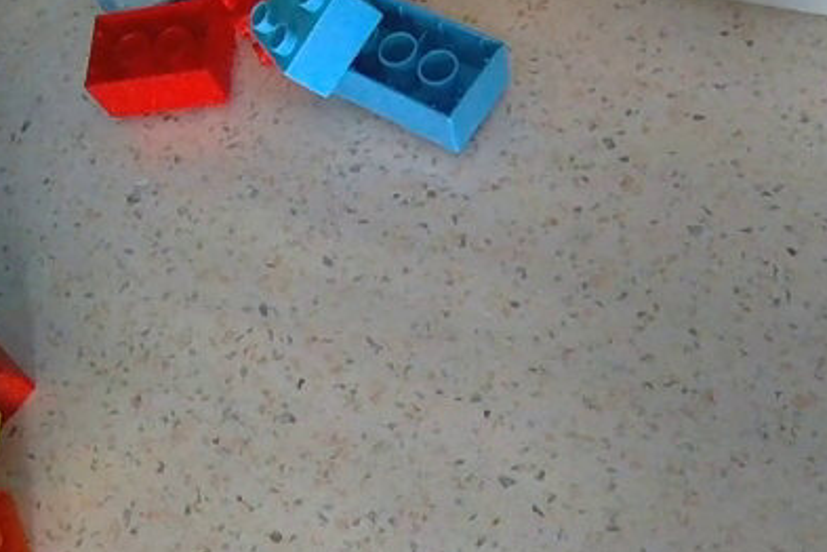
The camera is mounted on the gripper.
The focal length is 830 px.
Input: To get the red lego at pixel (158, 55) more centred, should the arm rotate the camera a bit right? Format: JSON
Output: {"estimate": "no"}
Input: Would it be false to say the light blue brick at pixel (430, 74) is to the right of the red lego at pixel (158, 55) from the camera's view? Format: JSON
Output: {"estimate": "no"}
